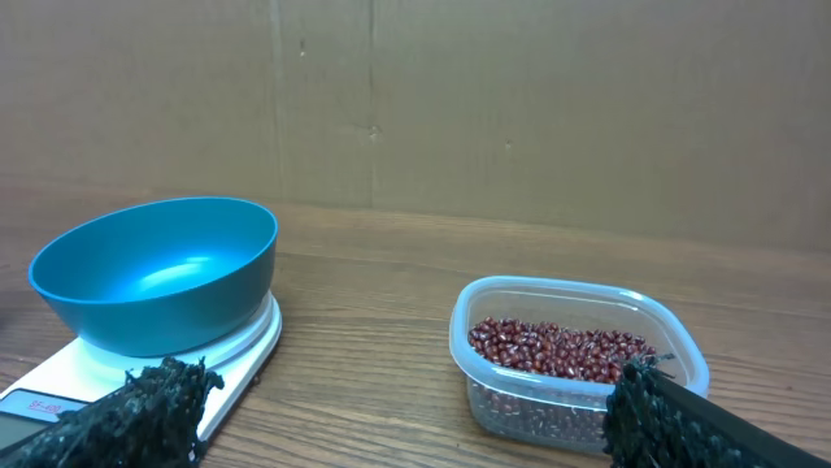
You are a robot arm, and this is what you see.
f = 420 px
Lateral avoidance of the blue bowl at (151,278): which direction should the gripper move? right
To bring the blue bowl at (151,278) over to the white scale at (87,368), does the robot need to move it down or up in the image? down
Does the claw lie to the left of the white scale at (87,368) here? No.
